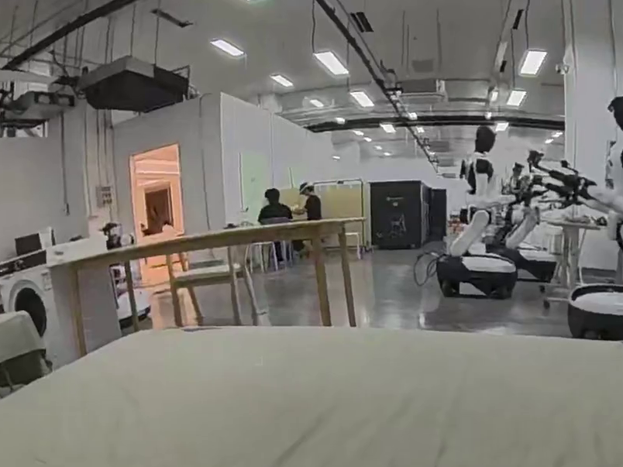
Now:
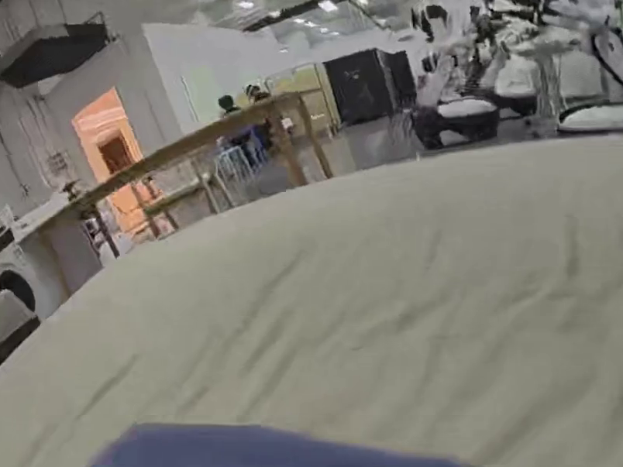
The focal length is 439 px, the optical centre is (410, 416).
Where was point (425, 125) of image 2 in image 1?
[448, 272]
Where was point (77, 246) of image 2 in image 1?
[99, 285]
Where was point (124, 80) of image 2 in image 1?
[188, 139]
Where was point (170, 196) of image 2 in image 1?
[198, 274]
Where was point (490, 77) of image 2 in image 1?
[518, 237]
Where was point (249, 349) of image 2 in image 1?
out of view
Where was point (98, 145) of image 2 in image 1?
[145, 191]
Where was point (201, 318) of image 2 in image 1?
[221, 457]
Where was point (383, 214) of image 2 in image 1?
[399, 396]
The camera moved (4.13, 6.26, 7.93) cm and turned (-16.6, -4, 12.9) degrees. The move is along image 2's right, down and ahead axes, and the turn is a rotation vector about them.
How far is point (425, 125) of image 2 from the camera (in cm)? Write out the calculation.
In image 1: (448, 272)
Lens distortion: too large to triangulate
Estimated depth ≈ 307.9 cm
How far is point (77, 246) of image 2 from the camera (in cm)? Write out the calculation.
In image 1: (99, 285)
Lens distortion: too large to triangulate
Estimated depth ≈ 210.1 cm
